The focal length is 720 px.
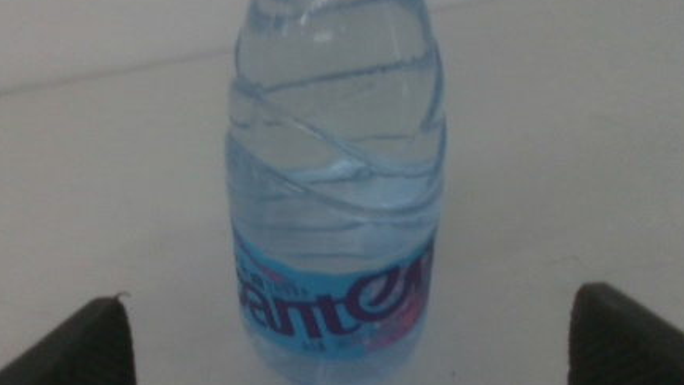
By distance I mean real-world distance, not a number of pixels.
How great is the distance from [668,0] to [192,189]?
333 mm

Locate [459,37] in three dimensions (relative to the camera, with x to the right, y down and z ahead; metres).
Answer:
(0.071, -0.093, 0.427)

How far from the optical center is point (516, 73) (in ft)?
1.30

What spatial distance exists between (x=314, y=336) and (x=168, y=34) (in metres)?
0.24

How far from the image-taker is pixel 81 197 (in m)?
0.31

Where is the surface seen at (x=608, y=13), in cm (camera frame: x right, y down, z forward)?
(16.6, -11.2, 44.9)

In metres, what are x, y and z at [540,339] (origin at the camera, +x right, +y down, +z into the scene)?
(0.071, 0.052, 0.261)

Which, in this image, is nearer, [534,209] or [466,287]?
[466,287]

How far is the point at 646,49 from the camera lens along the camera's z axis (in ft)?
1.37

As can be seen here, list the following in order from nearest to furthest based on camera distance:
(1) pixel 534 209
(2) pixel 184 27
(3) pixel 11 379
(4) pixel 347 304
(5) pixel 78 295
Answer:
(3) pixel 11 379, (4) pixel 347 304, (5) pixel 78 295, (1) pixel 534 209, (2) pixel 184 27

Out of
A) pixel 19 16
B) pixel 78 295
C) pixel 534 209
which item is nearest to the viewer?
pixel 78 295

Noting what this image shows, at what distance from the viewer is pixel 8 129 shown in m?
0.35

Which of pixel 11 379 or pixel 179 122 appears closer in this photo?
pixel 11 379

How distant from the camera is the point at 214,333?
0.839 ft

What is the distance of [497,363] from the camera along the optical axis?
254 mm

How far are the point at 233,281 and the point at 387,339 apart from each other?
77mm

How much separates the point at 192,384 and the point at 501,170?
0.565 ft

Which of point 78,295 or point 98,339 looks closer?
point 98,339

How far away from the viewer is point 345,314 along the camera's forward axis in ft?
0.68

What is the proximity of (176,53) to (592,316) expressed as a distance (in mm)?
339

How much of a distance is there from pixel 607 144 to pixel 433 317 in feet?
0.47

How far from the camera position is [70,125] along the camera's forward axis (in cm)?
35.1

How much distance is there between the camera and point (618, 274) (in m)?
0.29
